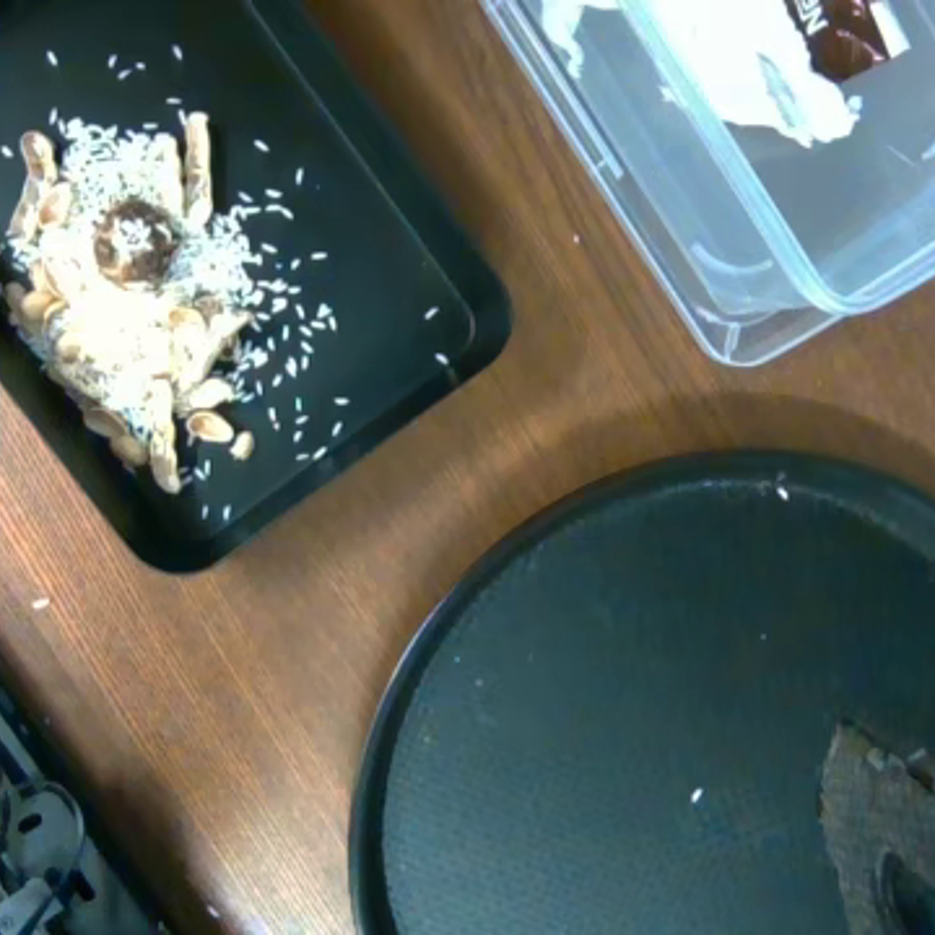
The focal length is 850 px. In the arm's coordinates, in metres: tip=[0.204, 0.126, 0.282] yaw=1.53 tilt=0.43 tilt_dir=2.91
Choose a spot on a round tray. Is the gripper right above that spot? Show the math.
Round tray: at (744, 598)
Spot straight below the gripper: (363, 520)
Error right in the image ≈ 0.183 m
Error up in the image ≈ -0.038 m
Image right, in the arm's axes = (cos(yaw), sin(yaw)) = (cos(1.53), sin(1.53)) = (0.041, 0.999)
Image up, in the arm's axes = (-sin(yaw), cos(yaw)) = (-0.999, 0.041)
Move = error right · image right + error up · image up = 0.183 · (0.041, 0.999) + (-0.038) · (-0.999, 0.041) = (0.045, 0.181) m
Target = tip + move = (0.204, 0.126) + (0.045, 0.181) = (0.249, 0.307) m
Length of the move = √(0.045² + 0.181²) = 0.187 m
Lined up (within 0.02 m)? 0.187 ≥ 0.02, so no
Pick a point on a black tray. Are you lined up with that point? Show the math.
Black tray: at (258, 74)
Spot straight below the gripper: (363, 520)
Error right in the image ≈ -0.048 m
Error up in the image ≈ 0.199 m
Image right, in the arm's axes = (cos(yaw), sin(yaw)) = (cos(1.53), sin(1.53)) = (0.041, 0.999)
Image up, in the arm's axes = (-sin(yaw), cos(yaw)) = (-0.999, 0.041)
Move = error right · image right + error up · image up = -0.048 · (0.041, 0.999) + 0.199 · (-0.999, 0.041) = (-0.201, -0.040) m
Target = tip + move = (0.204, 0.126) + (-0.201, -0.040) = (0.003, 0.086) m
Length of the move = √((-0.201)² + (-0.040)²) = 0.205 m
Lined up (within 0.02 m)? 0.205 ≥ 0.02, so no
